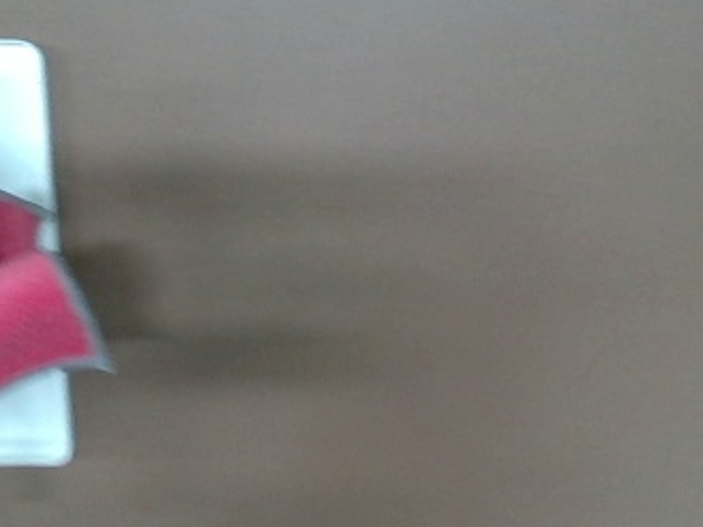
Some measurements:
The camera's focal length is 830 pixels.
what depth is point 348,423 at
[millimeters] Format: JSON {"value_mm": 496}
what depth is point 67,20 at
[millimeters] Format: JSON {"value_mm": 415}
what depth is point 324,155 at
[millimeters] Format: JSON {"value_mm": 448}
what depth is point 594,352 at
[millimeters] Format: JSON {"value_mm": 498}
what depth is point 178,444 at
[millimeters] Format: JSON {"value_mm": 489}
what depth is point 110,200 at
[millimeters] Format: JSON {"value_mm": 443}
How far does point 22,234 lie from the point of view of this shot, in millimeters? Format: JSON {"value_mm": 359}
